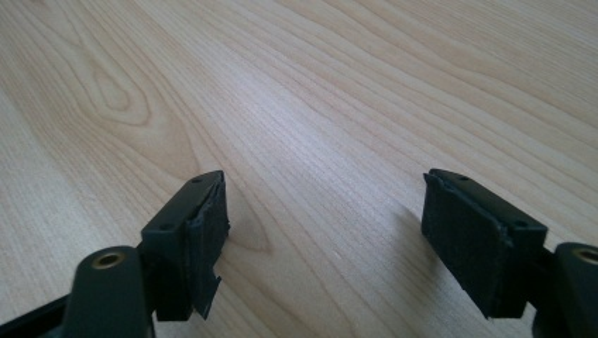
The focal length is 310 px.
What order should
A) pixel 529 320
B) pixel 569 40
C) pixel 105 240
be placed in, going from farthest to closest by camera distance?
pixel 569 40 > pixel 105 240 > pixel 529 320

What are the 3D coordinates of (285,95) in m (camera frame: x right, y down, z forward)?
(-0.006, -0.033, 0.139)

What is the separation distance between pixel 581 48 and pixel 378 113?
11.4cm

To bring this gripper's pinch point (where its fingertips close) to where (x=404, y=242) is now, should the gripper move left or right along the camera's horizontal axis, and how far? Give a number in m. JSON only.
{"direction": "right", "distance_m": 0.027}

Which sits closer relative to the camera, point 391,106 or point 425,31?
point 391,106

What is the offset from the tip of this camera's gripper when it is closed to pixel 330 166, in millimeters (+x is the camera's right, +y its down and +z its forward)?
(4, -7, 7)

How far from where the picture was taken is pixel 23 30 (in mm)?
164

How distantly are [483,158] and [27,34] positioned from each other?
231 millimetres

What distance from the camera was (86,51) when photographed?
0.507ft

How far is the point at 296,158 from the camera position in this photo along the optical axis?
0.122 metres

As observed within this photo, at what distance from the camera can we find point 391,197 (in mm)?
113

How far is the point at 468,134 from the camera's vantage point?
12.7 centimetres

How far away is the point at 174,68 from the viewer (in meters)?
0.148

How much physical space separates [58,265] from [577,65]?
0.234m

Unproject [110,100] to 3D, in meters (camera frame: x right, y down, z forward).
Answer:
(-0.085, -0.031, 0.137)

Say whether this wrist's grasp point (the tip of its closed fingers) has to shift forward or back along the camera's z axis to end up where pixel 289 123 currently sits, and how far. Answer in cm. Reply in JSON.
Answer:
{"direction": "forward", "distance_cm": 1.8}

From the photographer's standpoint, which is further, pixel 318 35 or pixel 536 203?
pixel 318 35

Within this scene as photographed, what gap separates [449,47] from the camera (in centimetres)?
15.4

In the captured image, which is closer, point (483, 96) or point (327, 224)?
point (327, 224)

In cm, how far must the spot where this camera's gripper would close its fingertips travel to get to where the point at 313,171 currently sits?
0.9

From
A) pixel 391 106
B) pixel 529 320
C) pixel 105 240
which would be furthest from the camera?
pixel 391 106

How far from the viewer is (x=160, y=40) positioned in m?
0.158

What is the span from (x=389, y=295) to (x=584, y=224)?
76 mm

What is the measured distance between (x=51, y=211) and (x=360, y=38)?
0.155 meters

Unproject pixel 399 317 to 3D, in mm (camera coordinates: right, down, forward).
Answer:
(31, 46, 93)

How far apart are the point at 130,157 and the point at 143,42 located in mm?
71

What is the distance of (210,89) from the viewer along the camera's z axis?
14.1 centimetres
